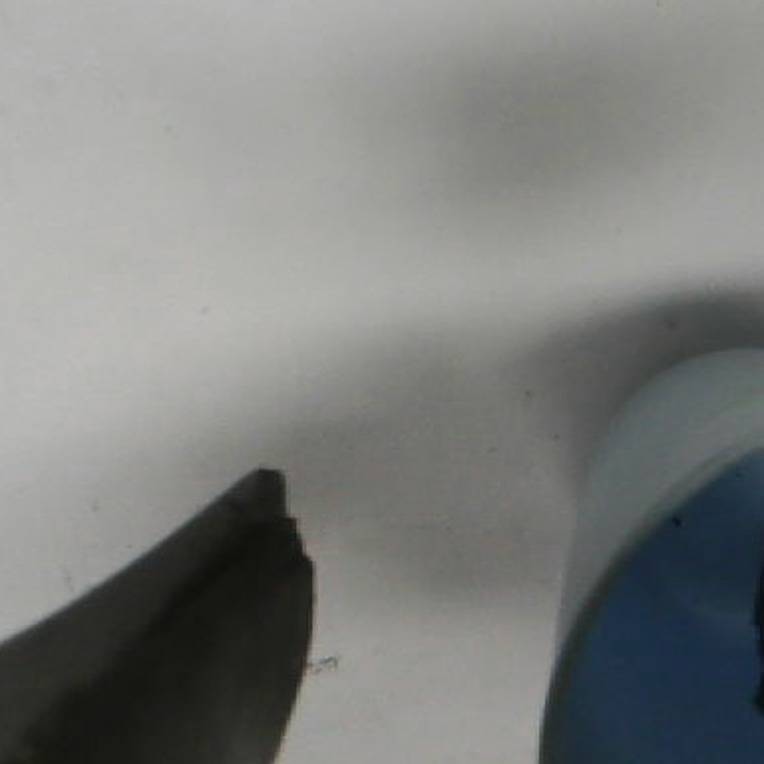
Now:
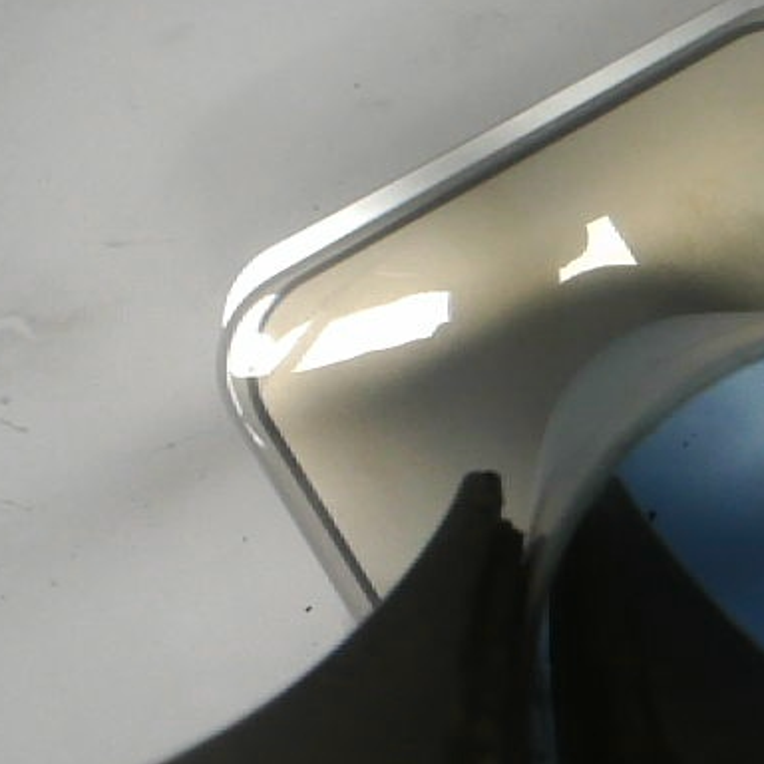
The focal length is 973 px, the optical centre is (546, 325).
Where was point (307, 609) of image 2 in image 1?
out of view
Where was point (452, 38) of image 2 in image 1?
out of view
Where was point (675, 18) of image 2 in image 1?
out of view
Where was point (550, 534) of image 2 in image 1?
on the gripper
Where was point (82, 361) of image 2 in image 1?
out of view
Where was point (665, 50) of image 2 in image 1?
out of view
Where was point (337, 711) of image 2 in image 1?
on the gripper
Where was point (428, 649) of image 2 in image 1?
on the gripper
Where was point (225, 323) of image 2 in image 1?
out of view
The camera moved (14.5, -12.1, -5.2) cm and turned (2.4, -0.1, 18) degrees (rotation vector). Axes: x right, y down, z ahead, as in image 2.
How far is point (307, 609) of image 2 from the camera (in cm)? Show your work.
Match in image 1: out of view, so can't triangulate
Depth by eye ~ 22.9 cm
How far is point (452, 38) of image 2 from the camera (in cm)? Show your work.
Match in image 1: out of view, so can't triangulate
Depth by eye ~ 21.9 cm
